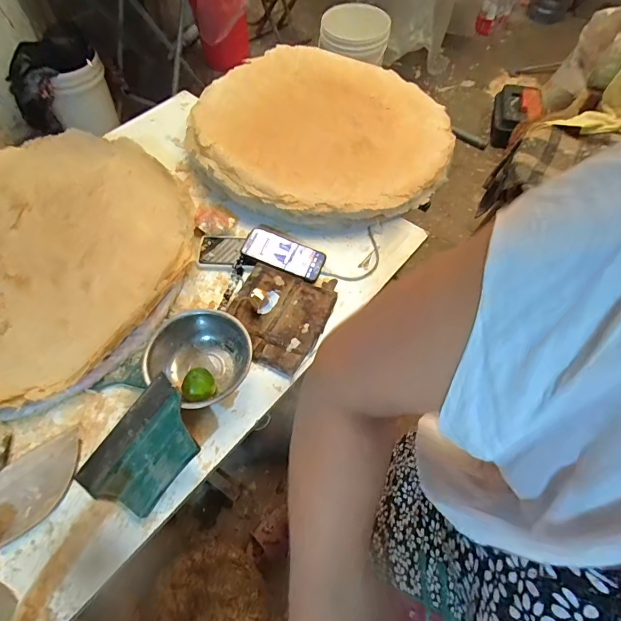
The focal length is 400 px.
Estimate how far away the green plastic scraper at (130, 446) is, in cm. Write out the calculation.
Opposite edges: (179, 393), (94, 498)
True span across the view ≈ 19.4 cm
Apparent span = √((179 - 94)² + (498 - 393)²) = 135 px
Depth = focal length · true span / apparent span = 400 · 19.4 / 135 = 57.5 cm
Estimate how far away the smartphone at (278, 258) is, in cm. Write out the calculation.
Opposite edges: (245, 240), (322, 266)
True span across the view ≈ 16.3 cm
Apparent span = √((322 - 245)² + (266 - 240)²) = 81 px
Depth = focal length · true span / apparent span = 400 · 16.3 / 81 = 80.5 cm
